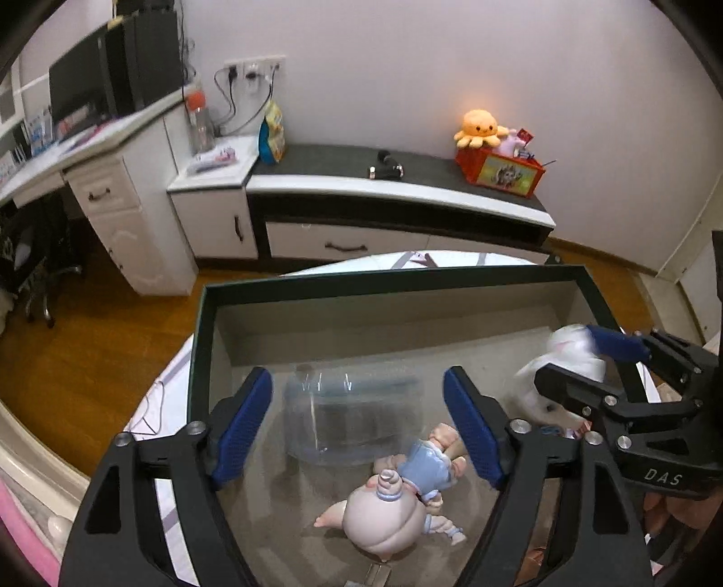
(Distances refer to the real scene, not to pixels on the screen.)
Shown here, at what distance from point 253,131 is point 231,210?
0.41 metres

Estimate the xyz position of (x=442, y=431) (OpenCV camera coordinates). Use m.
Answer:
(0.044, 0.068, 0.123)

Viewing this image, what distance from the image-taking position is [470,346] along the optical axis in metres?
0.18

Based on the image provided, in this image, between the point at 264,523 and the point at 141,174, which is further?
the point at 141,174

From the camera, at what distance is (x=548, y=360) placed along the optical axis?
0.14 m

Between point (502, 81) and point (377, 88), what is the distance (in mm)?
515

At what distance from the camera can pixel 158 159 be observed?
65.5cm

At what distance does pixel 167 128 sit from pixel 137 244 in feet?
1.37

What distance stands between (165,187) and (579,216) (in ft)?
6.84

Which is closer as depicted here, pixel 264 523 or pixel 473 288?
pixel 264 523

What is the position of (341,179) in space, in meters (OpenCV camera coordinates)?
(-0.044, -0.381, 0.848)

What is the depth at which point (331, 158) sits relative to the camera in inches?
36.83

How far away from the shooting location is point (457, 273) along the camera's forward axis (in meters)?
0.16

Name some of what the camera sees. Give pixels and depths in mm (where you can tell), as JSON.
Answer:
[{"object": "dark-rimmed box", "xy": [394, 278], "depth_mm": 150}, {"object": "clear plastic container", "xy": [348, 417]}, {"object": "low cabinet", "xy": [398, 211], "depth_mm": 882}]

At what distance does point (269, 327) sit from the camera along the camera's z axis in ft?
0.52

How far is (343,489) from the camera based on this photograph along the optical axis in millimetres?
124

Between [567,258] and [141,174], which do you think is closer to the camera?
[141,174]

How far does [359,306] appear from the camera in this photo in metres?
0.16
